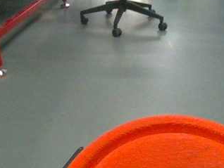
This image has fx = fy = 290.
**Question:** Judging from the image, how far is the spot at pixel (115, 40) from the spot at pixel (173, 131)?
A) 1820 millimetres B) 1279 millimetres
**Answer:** A)

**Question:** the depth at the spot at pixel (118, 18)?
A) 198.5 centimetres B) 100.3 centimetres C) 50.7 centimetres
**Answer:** A)

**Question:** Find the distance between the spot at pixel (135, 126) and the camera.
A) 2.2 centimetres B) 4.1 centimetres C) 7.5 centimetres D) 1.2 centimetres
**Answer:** C)

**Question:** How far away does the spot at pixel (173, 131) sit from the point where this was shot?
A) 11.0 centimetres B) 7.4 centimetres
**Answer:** B)

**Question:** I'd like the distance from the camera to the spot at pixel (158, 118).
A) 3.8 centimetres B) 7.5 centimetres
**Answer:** B)

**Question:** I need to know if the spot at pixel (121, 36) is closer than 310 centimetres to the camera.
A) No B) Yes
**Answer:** B)

